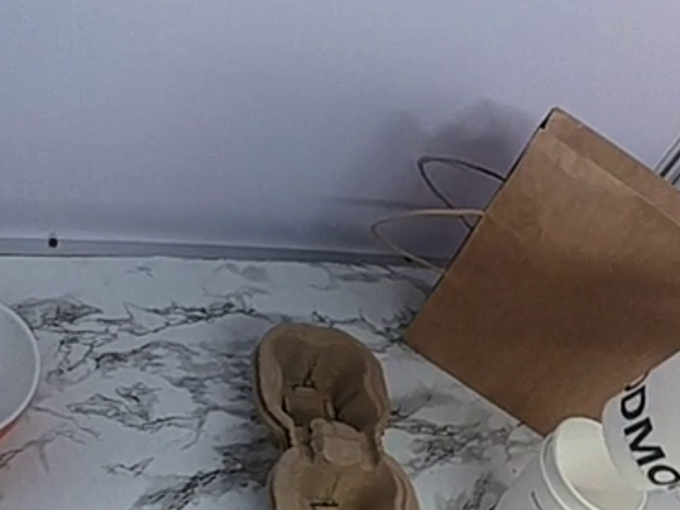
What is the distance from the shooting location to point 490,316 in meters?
0.559

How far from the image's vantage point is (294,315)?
1.937 feet

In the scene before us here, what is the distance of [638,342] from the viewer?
505mm

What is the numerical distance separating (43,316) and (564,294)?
44.2 cm

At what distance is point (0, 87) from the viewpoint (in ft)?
1.446

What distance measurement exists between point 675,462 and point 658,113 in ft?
1.911

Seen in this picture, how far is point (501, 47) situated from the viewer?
0.583 metres

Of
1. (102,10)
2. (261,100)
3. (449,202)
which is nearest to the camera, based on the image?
(102,10)

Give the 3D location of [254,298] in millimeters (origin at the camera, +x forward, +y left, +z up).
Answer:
(585, 81, -40)

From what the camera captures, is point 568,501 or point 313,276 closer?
point 568,501

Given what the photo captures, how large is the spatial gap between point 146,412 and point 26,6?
1.040 ft

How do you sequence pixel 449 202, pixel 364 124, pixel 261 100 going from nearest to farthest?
1. pixel 261 100
2. pixel 364 124
3. pixel 449 202

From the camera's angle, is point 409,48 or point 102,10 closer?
point 102,10

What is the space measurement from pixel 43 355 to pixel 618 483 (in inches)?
17.53

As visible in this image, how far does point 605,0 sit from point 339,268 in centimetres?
40.3

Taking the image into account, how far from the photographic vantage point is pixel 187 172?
570 millimetres

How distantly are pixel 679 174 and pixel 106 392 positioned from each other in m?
0.788

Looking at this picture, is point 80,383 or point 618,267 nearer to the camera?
point 80,383

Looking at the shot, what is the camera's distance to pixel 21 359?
0.385 meters

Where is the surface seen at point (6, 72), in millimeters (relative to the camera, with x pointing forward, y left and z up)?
(435, 264, 146)

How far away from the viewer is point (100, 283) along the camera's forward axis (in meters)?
0.525

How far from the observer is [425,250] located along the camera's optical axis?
762 mm

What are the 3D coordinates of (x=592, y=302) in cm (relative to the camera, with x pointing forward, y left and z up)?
(51.1, -21.9, -3.9)
